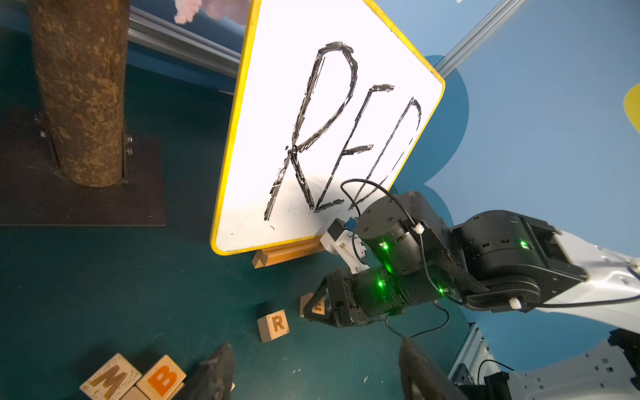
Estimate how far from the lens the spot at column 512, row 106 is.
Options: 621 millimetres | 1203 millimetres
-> 621 millimetres
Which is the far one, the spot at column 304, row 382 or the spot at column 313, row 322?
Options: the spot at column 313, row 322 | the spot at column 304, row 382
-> the spot at column 313, row 322
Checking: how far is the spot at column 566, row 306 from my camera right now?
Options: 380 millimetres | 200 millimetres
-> 200 millimetres
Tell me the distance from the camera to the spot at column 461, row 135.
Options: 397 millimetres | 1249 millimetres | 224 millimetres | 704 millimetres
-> 704 millimetres
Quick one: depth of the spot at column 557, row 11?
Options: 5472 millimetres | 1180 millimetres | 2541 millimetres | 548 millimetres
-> 548 millimetres
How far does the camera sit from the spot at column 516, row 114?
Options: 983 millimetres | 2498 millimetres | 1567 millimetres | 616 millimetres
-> 616 millimetres
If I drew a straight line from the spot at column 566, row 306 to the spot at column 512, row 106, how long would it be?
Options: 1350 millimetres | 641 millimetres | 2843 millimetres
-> 641 millimetres
